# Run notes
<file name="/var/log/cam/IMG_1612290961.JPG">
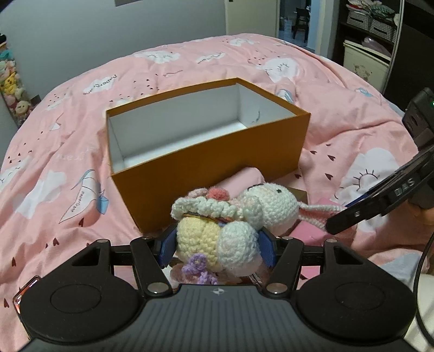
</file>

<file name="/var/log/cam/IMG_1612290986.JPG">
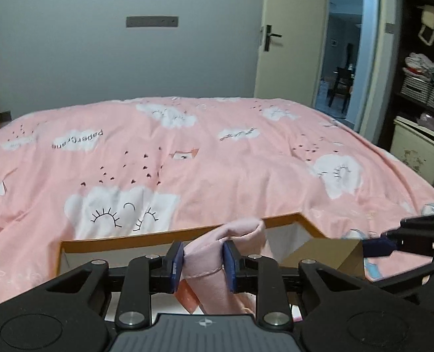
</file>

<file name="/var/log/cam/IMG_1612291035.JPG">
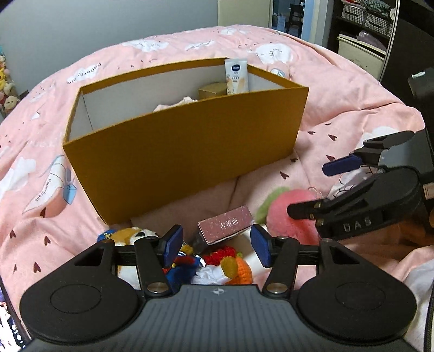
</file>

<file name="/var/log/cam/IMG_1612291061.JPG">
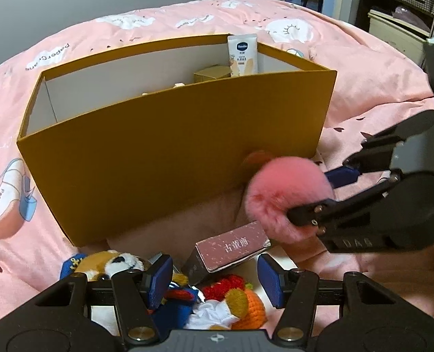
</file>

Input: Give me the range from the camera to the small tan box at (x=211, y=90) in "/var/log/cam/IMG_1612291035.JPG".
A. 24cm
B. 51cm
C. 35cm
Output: C
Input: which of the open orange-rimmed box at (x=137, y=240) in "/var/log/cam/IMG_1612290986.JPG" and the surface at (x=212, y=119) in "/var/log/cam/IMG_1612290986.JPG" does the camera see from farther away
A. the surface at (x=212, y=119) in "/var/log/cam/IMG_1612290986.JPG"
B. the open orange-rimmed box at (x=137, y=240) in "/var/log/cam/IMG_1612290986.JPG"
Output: A
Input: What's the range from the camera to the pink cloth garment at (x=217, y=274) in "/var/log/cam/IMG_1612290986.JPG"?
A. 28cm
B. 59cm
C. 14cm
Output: C
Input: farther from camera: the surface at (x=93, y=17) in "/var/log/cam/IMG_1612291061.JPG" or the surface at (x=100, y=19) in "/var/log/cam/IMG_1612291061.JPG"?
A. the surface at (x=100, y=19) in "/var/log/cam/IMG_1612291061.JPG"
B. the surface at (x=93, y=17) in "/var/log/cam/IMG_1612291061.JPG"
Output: B
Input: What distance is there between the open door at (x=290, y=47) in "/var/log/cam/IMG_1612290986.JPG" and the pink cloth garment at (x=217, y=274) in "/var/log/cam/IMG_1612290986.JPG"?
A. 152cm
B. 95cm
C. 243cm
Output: C
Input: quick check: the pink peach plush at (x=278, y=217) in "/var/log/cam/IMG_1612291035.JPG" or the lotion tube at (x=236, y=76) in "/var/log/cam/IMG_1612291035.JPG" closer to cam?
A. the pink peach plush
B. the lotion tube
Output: A
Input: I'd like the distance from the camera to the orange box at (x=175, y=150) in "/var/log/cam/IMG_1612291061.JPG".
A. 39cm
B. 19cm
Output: B
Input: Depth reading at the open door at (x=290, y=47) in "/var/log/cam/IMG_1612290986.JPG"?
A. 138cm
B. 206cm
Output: B
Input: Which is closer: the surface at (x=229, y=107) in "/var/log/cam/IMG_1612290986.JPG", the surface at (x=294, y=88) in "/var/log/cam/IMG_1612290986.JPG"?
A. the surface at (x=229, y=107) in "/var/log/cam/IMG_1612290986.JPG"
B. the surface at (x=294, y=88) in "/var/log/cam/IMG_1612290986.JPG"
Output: A
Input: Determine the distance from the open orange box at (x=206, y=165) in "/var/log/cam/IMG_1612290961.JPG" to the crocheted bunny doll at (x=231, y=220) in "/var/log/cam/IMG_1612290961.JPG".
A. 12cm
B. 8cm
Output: A
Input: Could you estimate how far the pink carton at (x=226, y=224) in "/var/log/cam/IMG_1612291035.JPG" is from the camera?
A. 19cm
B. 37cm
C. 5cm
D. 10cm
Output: A
